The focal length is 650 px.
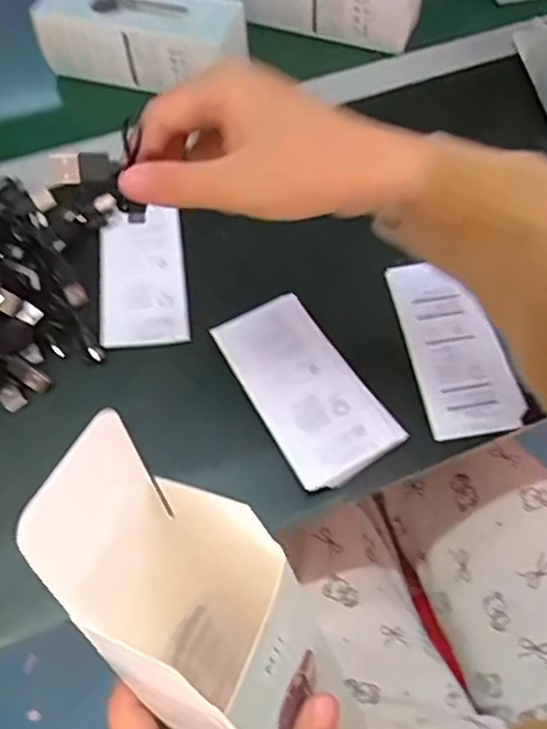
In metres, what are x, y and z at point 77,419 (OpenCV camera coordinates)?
(-0.124, 0.035, 0.419)

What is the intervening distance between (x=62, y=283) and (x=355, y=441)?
220mm

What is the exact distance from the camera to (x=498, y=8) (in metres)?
0.60

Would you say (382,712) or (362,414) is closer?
(362,414)

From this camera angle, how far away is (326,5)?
0.55m

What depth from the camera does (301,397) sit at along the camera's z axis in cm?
40.0

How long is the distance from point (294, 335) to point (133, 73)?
28.9cm

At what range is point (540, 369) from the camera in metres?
0.33

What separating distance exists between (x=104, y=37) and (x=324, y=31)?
0.19 m

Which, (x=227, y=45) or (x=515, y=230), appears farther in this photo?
(x=227, y=45)

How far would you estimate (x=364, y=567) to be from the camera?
0.51 meters

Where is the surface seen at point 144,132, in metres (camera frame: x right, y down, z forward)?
(-0.059, -0.106, 0.295)

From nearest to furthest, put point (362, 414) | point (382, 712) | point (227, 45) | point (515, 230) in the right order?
point (515, 230) → point (362, 414) → point (382, 712) → point (227, 45)

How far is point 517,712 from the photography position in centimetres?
47.8

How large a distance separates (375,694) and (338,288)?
0.28 metres

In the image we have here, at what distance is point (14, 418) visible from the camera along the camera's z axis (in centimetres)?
41.2

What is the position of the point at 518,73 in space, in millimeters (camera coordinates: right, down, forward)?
(203, -242, 528)

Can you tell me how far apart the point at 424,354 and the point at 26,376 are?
0.25m

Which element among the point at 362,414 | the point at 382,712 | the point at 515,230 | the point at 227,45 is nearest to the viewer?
the point at 515,230

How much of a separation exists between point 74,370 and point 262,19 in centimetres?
37.4

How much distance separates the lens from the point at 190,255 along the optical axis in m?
0.46

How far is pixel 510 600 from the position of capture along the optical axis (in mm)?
495

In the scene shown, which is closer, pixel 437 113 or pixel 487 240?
pixel 487 240
